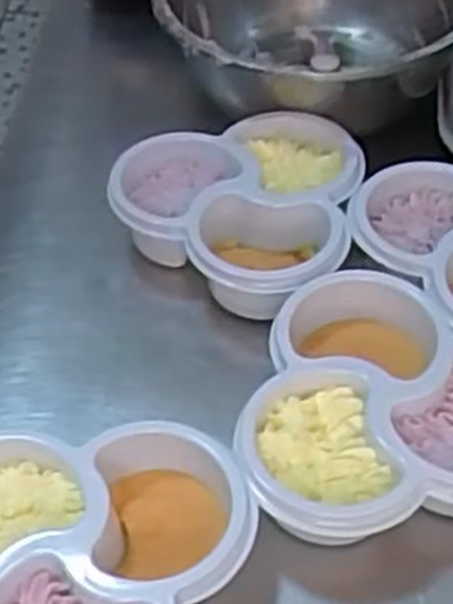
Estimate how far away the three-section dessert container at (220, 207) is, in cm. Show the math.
Edges: (106, 183), (359, 183)
Actual size: about 14.5 cm
Size in pixels = 359 - 106 = 253 px
Focal length: about 930 px
Depth = focal length * actual size / size in pixels = 930 * 14.5 / 253 = 53.3 cm
